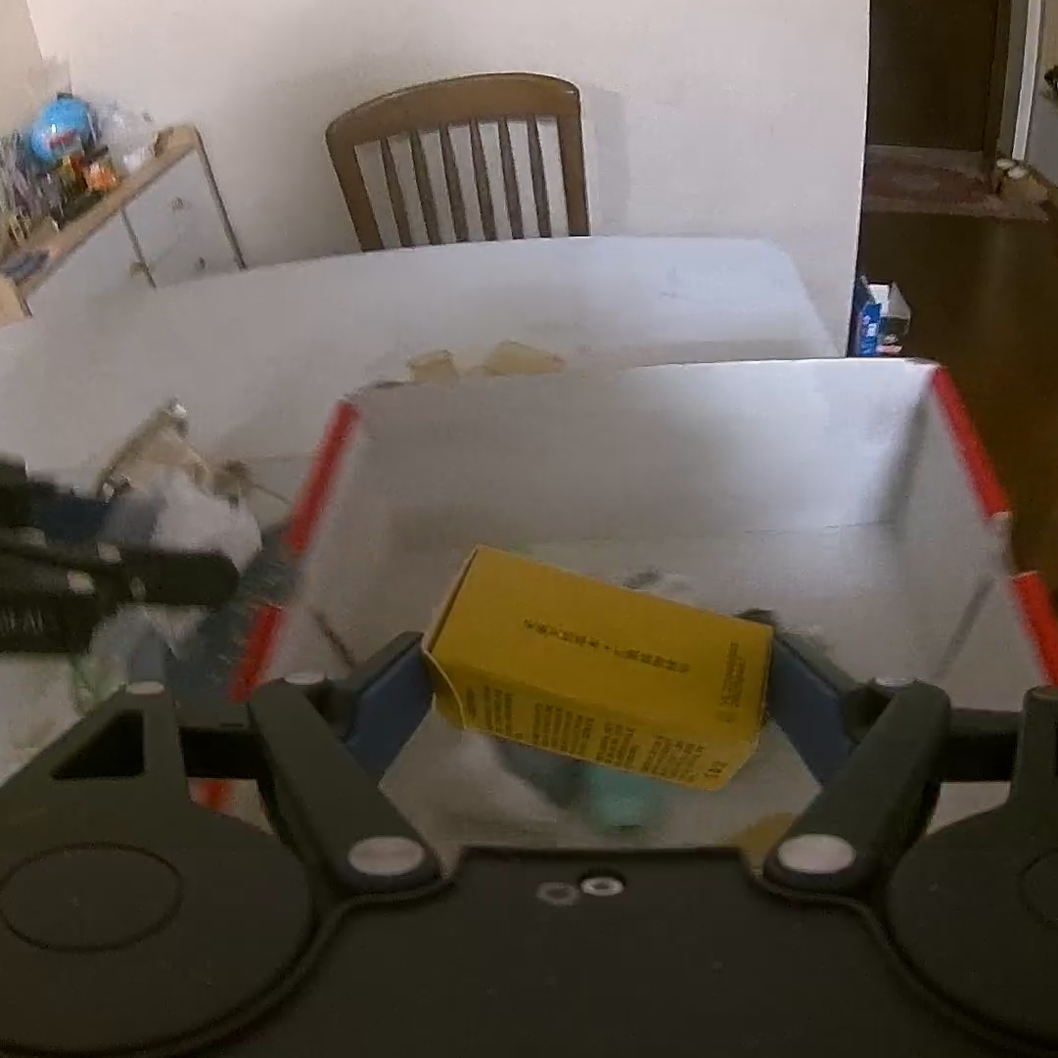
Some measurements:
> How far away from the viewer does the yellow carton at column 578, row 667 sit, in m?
about 0.129 m
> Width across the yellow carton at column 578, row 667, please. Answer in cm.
about 3.5 cm
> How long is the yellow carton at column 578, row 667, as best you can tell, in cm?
about 6.3 cm
